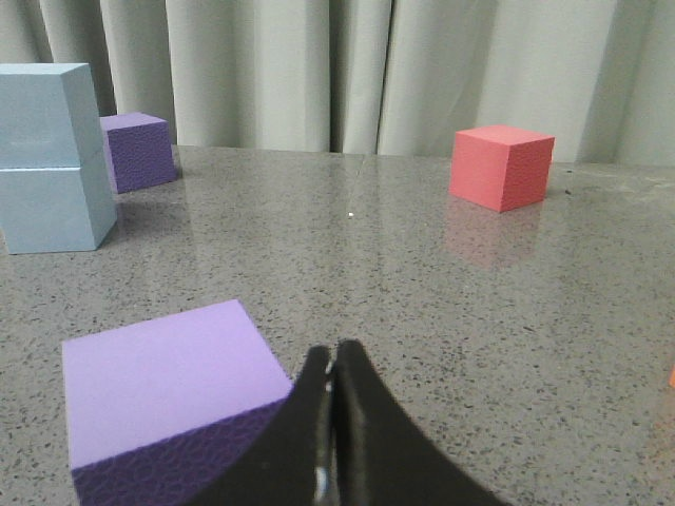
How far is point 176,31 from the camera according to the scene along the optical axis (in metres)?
0.608

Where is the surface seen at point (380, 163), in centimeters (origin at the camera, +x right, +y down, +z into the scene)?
(5.2, -8.7, 58.9)

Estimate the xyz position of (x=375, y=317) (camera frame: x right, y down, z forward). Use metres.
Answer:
(0.024, 0.044, 0.299)

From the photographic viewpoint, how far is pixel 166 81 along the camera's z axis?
2.215 ft

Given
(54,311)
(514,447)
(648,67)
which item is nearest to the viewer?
(514,447)

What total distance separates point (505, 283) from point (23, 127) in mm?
327

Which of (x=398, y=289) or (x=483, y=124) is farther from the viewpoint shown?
(x=483, y=124)

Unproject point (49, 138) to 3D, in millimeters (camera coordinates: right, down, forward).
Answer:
(-187, -67, 343)

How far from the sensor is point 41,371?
0.255m

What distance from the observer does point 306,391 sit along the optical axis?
0.091 meters

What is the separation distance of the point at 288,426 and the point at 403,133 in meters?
0.563

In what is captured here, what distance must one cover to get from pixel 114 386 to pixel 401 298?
0.196 metres

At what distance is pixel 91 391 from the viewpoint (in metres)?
0.153

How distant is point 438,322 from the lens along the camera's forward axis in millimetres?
296

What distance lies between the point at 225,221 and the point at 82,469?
12.24 inches

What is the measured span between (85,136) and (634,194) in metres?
0.483

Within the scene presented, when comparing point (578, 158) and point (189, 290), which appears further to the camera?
point (578, 158)

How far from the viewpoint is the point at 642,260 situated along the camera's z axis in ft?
1.218

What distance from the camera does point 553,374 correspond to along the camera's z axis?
0.838 ft

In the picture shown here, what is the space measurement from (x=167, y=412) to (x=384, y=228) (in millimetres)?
294

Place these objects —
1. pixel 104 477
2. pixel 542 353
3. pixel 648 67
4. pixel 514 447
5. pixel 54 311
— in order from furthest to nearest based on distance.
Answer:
pixel 648 67
pixel 54 311
pixel 542 353
pixel 514 447
pixel 104 477

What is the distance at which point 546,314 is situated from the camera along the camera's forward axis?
0.999 feet
